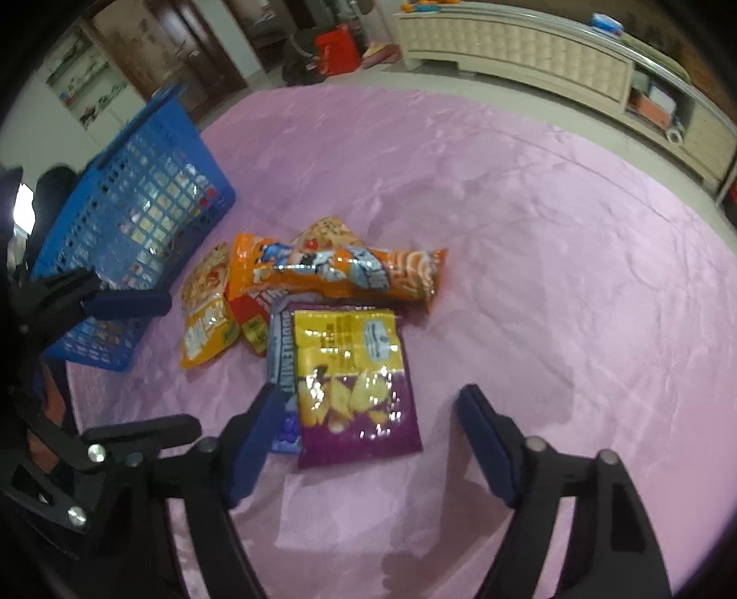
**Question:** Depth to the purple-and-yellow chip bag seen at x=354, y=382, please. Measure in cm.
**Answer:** 12.9 centimetres.

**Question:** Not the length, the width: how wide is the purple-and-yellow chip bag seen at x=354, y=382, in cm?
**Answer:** 5.4 centimetres.

